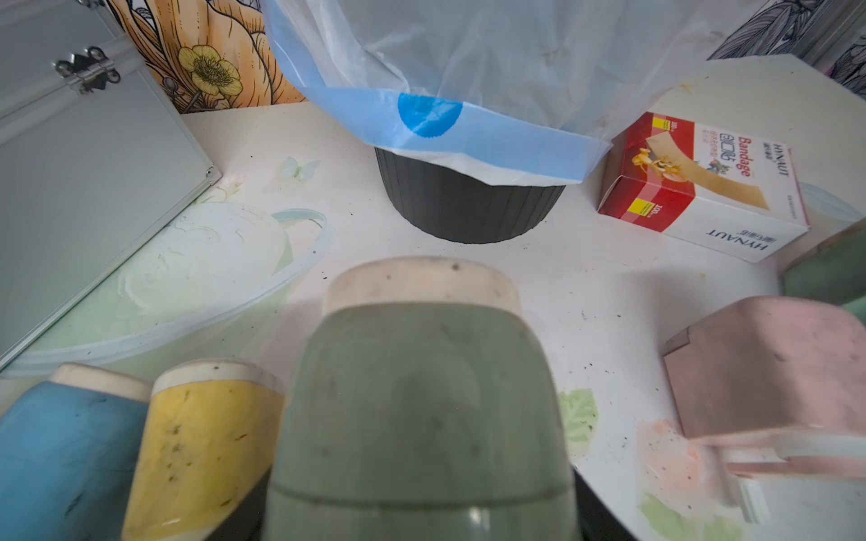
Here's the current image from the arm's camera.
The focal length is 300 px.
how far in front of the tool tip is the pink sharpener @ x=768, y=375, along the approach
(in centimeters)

4.5cm

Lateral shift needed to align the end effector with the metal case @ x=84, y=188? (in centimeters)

25.8cm to the left

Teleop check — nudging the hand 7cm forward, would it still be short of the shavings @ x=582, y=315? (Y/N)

Y

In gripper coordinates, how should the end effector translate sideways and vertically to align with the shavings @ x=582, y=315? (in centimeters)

12.7cm to the right, 5.6cm down

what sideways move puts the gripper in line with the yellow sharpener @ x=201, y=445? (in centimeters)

9.1cm to the left

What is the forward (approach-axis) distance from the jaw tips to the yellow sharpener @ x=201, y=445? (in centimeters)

1.7cm

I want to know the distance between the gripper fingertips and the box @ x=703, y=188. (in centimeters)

29.9cm

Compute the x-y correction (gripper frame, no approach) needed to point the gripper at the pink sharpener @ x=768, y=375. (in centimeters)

16.6cm to the right, 2.4cm down

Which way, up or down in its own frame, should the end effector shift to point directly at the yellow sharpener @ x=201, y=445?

down

